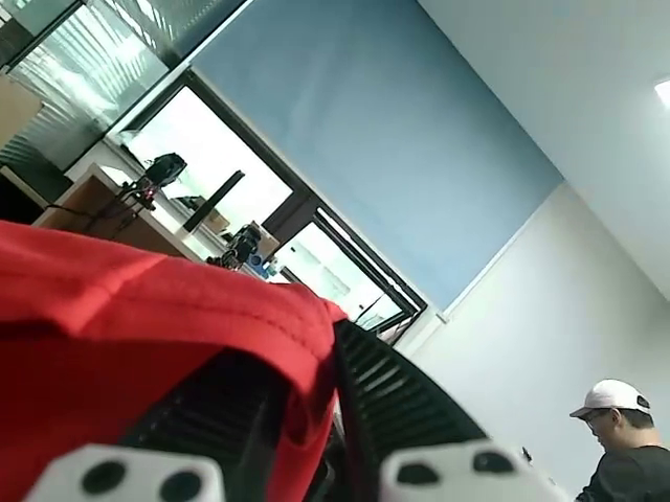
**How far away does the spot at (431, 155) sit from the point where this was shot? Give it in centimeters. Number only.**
252.9

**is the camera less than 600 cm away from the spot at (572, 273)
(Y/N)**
Y

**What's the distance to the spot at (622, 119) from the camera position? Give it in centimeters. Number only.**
218.3

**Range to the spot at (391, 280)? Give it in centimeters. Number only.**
258.1

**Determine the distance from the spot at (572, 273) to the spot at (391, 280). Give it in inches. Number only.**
44.4

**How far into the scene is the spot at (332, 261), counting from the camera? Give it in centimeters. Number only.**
264.7

